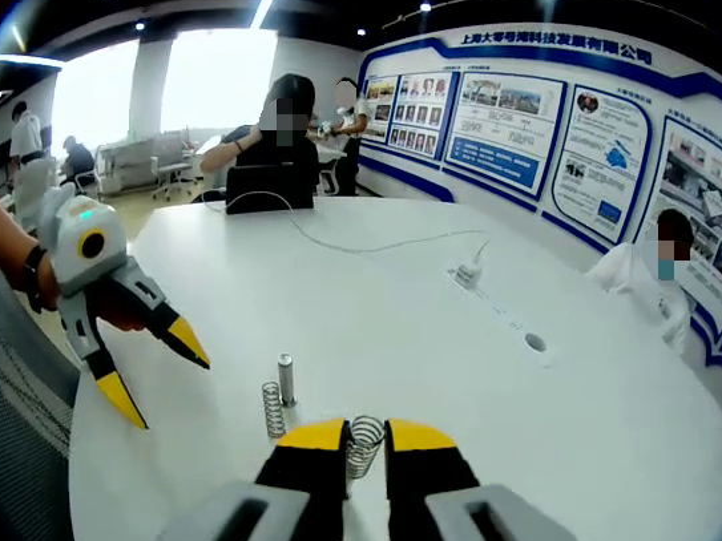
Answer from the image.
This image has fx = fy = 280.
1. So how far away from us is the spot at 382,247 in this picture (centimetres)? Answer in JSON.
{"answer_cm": 56.2}
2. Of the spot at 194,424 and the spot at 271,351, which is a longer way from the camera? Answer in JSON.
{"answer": "spot at 271,351"}
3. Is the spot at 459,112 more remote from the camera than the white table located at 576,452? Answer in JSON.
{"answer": true}
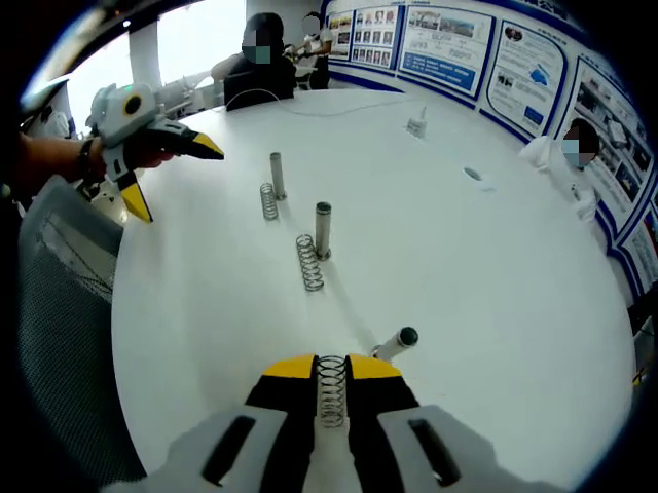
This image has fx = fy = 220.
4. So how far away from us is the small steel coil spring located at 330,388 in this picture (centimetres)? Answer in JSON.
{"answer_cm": 13.2}
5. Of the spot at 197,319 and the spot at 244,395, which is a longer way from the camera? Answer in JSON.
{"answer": "spot at 197,319"}
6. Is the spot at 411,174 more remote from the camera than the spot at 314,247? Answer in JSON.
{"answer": true}
